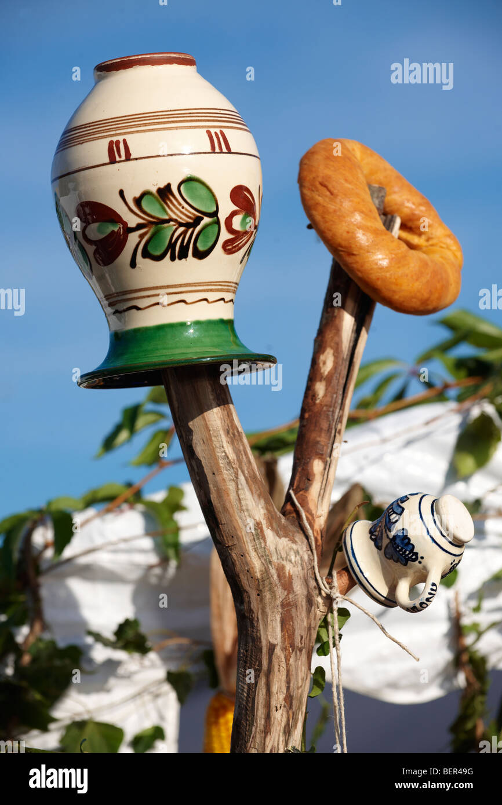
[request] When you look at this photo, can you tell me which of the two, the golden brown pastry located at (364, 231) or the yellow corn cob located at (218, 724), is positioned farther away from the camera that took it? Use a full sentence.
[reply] Of the golden brown pastry located at (364, 231) and the yellow corn cob located at (218, 724), the camera is farther from the yellow corn cob.
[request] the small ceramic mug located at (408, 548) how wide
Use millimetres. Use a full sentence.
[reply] A gripper closing on the small ceramic mug located at (408, 548) needs an opening of about 66 mm.
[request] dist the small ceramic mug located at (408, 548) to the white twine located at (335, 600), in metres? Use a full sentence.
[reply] Measured in 3D, the distance from the small ceramic mug located at (408, 548) to the white twine located at (335, 600) is 0.076 m.
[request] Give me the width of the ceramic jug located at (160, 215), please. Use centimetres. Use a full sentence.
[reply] From the image, the width of the ceramic jug located at (160, 215) is estimated at 13.0 cm.
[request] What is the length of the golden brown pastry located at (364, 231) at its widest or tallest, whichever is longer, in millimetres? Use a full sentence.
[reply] Physically, the golden brown pastry located at (364, 231) is about 151 mm in length.
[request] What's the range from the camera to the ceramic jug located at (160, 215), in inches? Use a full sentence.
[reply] The distance from the camera to the ceramic jug located at (160, 215) is 29.9 in.
